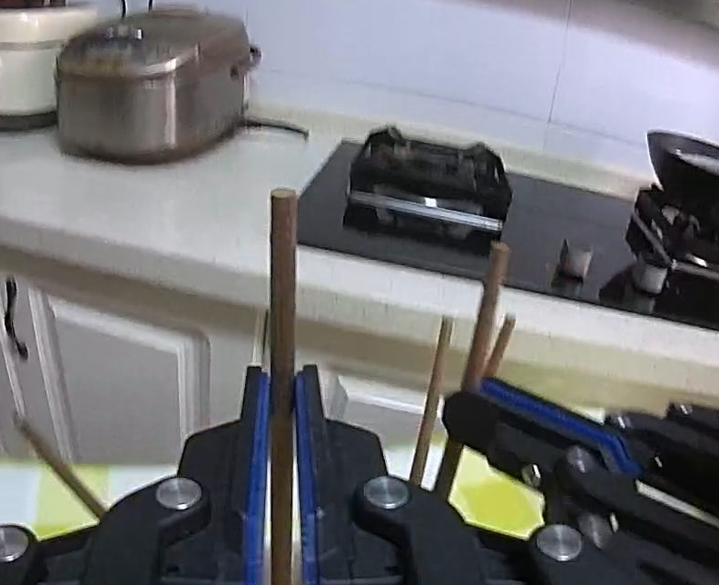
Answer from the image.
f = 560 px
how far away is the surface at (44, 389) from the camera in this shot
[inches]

Looks like 28.2in.

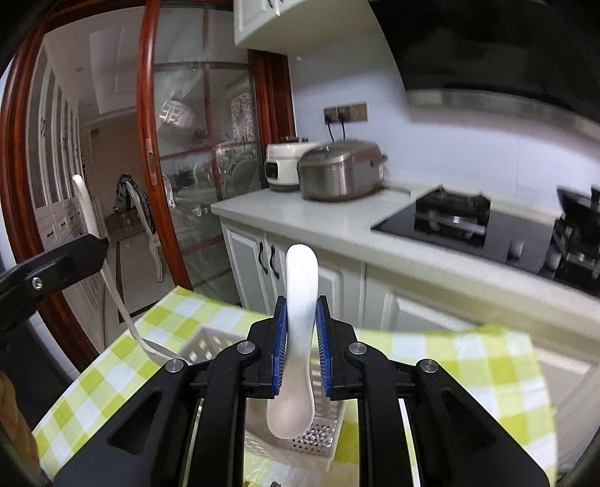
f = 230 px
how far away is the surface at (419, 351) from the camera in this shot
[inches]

Looks like 12.1in.

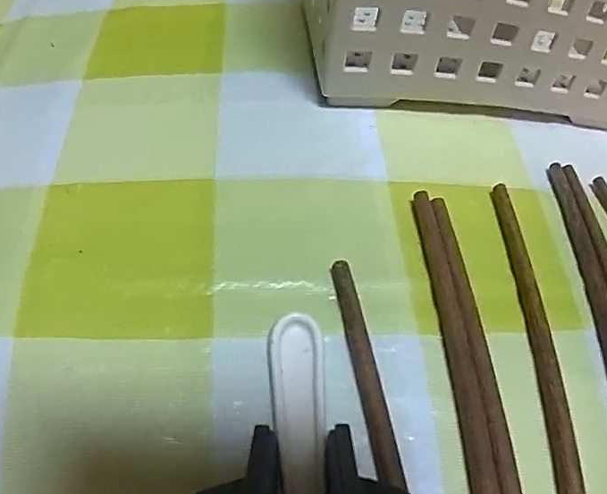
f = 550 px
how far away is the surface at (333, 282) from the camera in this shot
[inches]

Looks like 6.2in.

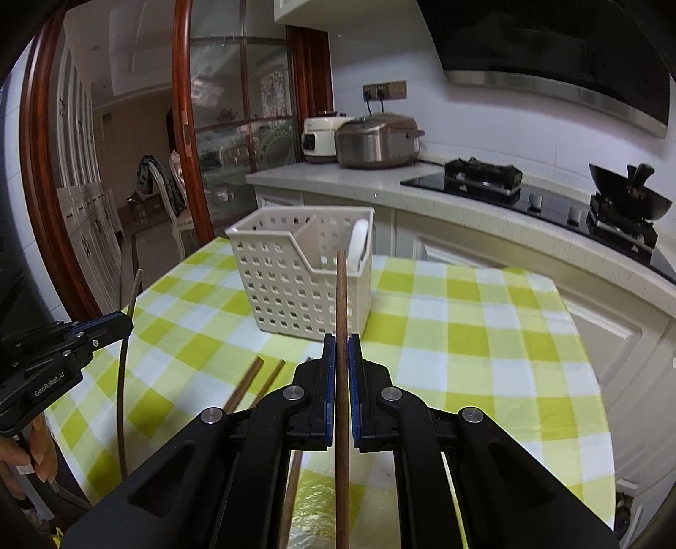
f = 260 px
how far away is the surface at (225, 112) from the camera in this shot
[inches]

Looks like 39.6in.

